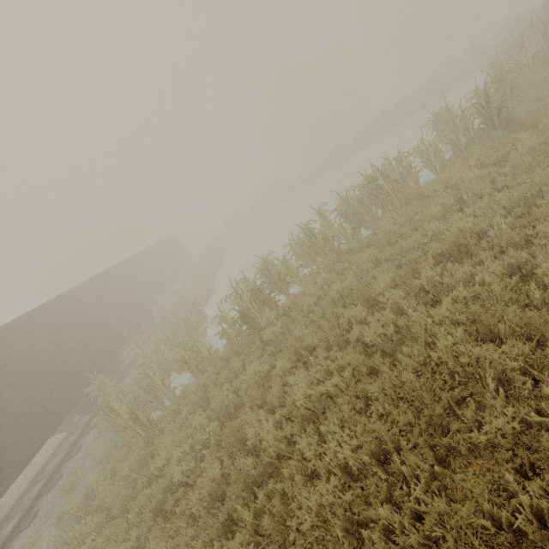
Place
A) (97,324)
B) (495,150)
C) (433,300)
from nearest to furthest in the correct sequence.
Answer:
(433,300)
(495,150)
(97,324)

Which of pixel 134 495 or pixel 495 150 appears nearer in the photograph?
pixel 134 495

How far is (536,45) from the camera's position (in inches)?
411

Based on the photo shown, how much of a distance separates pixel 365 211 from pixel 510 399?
803cm

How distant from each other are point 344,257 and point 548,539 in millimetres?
7137

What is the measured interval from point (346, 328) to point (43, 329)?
38.4 ft

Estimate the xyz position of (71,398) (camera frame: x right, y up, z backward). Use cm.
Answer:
(-736, -450, -996)

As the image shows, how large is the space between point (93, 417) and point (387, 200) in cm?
1401

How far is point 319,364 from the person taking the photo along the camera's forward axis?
5.66 meters

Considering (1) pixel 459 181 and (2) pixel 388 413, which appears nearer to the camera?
(2) pixel 388 413

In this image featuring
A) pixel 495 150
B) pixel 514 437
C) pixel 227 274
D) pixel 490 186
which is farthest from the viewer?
pixel 227 274

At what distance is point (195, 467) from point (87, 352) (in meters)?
8.82

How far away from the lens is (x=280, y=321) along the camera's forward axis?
7727 millimetres

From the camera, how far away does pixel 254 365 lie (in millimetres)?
7043

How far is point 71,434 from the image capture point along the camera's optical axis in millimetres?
11383

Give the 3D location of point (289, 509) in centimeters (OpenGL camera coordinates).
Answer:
(20, -307, -357)

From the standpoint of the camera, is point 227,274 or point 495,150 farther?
point 227,274

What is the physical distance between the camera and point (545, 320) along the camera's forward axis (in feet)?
11.4

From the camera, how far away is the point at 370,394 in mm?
4129

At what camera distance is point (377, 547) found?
2734mm
